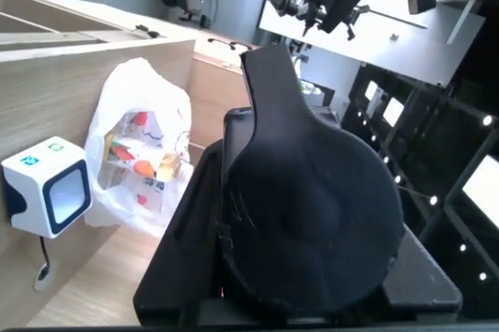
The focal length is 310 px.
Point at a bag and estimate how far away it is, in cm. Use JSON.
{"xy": [140, 126], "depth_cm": 64.0}
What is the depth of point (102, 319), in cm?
58.3
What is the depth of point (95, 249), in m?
0.724
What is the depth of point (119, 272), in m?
0.694
